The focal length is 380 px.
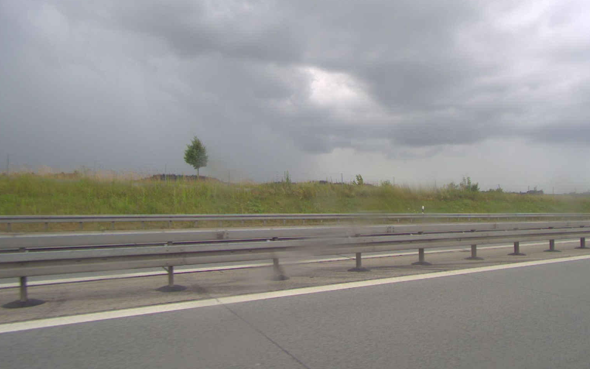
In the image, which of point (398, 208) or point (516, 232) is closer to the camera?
point (516, 232)

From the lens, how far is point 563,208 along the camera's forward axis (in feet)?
136

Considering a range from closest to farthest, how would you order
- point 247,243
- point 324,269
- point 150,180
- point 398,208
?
point 247,243 → point 324,269 → point 150,180 → point 398,208

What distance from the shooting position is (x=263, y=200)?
994 inches

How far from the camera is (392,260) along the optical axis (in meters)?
9.55

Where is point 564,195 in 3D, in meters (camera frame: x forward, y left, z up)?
(45.99, -32.90, -1.26)

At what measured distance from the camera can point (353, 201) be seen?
94.1 feet

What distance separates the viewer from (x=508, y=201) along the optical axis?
127 feet

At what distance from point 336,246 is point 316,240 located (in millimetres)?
511

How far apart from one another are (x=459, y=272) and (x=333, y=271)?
2541 mm

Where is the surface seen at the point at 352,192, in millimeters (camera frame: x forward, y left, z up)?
(29826, -4507, -618)

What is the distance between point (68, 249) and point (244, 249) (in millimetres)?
2758

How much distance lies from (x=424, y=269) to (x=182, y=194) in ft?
59.4

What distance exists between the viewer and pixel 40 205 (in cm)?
1052

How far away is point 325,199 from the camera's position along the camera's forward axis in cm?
2768

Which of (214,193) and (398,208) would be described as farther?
(398,208)

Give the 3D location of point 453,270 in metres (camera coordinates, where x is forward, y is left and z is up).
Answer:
(7.67, -3.23, -1.68)

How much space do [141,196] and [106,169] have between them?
2.86 metres

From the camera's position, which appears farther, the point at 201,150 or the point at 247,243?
the point at 201,150

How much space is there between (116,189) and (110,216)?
13.2 ft

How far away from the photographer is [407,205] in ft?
102

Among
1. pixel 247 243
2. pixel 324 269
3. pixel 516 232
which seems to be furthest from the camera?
pixel 516 232

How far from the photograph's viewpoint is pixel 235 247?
263 inches
